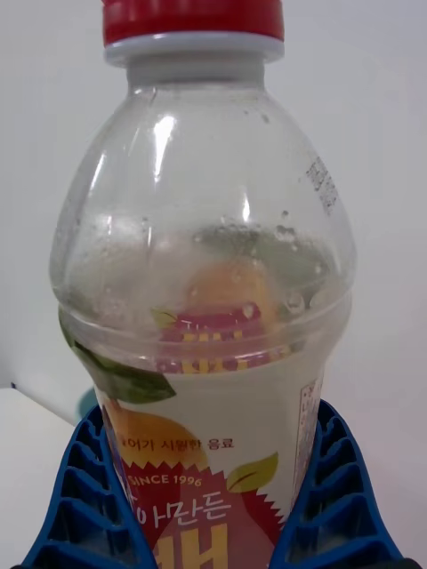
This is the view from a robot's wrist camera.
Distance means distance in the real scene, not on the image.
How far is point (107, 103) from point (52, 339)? 0.504 m
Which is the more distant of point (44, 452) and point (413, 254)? point (44, 452)
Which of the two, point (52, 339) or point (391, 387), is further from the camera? point (52, 339)
